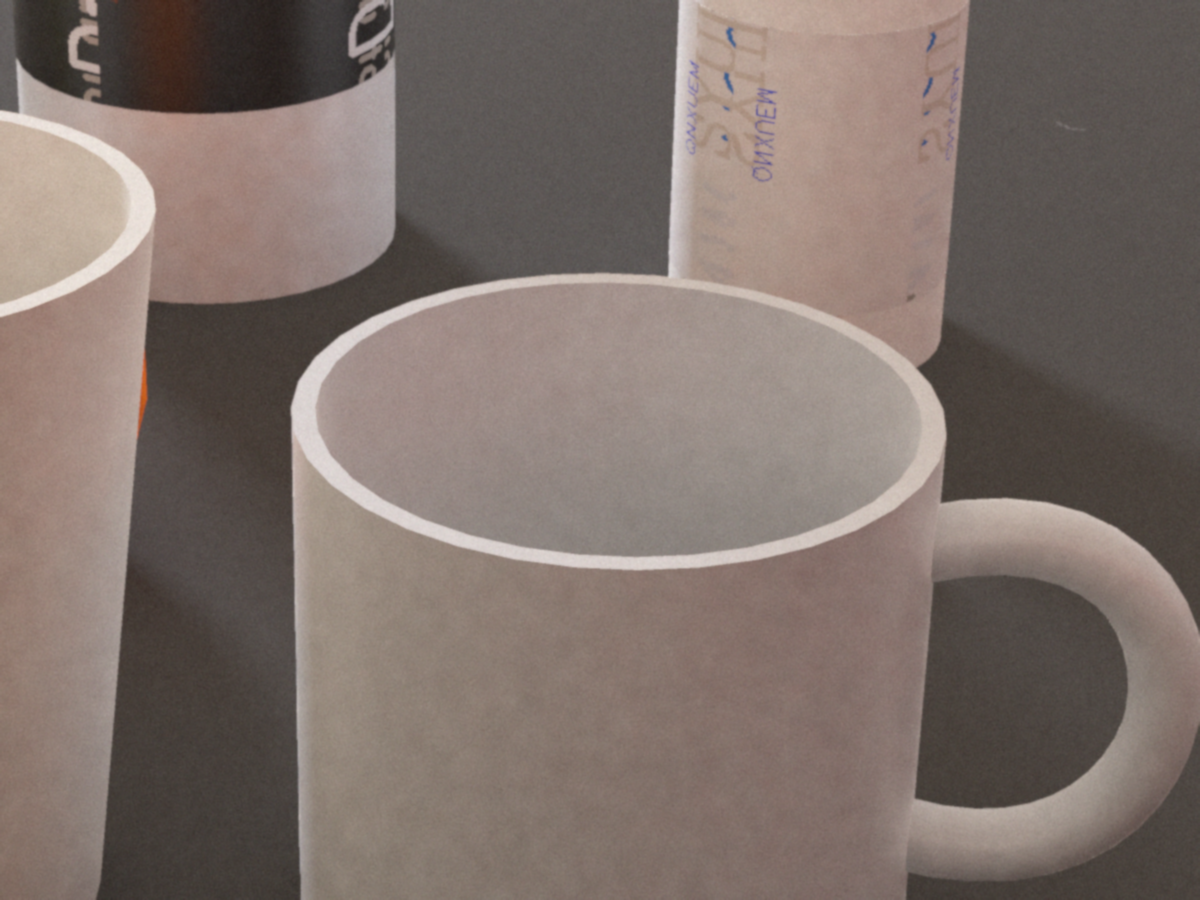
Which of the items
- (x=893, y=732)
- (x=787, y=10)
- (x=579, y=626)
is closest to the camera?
(x=579, y=626)

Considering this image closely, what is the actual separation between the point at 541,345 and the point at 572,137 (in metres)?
0.269

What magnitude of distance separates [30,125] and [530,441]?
8.3 centimetres

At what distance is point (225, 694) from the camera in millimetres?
502

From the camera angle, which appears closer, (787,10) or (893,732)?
(893,732)

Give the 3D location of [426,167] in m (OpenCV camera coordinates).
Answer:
(-0.038, -0.062, 0.695)

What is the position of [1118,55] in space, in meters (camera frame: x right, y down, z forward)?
(0.125, -0.095, 0.770)

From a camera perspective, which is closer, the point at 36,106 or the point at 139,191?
the point at 139,191

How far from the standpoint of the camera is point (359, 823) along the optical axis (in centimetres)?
41.0

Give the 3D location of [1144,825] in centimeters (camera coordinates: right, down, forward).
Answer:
(8.1, 5.6, 47.6)

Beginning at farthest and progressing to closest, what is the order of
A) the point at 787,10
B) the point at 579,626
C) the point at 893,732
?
the point at 787,10
the point at 893,732
the point at 579,626

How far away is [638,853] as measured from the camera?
394 millimetres

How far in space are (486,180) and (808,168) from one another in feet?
0.404

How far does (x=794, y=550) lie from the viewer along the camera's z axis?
0.380 meters

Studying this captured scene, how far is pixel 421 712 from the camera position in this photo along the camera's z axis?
0.393 meters

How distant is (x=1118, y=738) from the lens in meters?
0.424

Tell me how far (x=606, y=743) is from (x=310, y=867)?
0.061 m

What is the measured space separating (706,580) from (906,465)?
5.6cm

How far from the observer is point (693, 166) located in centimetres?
59.8

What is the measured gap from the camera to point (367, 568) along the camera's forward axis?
390 millimetres

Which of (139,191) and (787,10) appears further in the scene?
(787,10)

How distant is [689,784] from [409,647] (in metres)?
0.038

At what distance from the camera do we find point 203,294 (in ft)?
2.064
